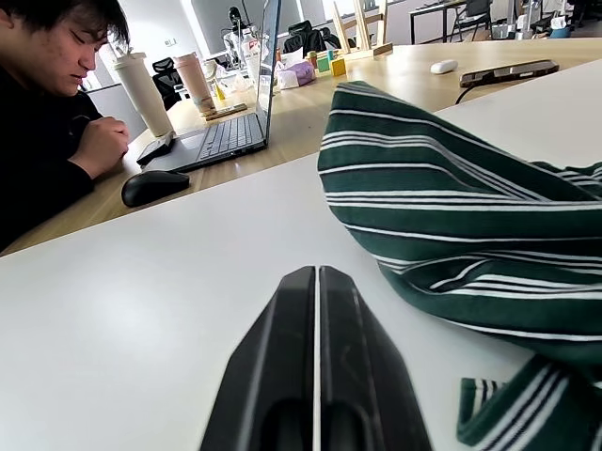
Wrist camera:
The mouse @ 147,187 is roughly 1.6 inches across.
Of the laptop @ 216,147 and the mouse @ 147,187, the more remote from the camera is the laptop.
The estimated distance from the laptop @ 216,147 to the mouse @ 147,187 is 6.7 inches.
